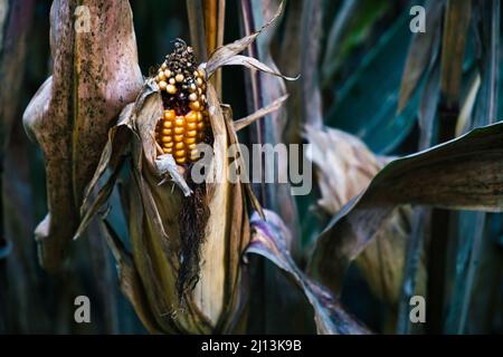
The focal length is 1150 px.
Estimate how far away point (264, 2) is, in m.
0.923
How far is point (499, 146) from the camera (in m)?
0.864
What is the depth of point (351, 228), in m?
0.945
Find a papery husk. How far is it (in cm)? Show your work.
Position in the image: (164, 227)
Edge pixels: (149, 79), (196, 331)
Size in the image = √((196 − 149)² + (331 − 79)²) = 256 px
Actual size ≈ 19.3 cm
Distance = focal length × actual size / size in the image = 1150 × 19.3 / 256 = 86.7 cm
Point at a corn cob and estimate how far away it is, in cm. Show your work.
Position in the image: (181, 105)
Edge pixels: (181, 40), (182, 164)
Size in the image = √((182 − 181)² + (164 − 40)²) = 124 px
Actual size ≈ 8.6 cm
Distance = focal length × actual size / size in the image = 1150 × 8.6 / 124 = 79.8 cm
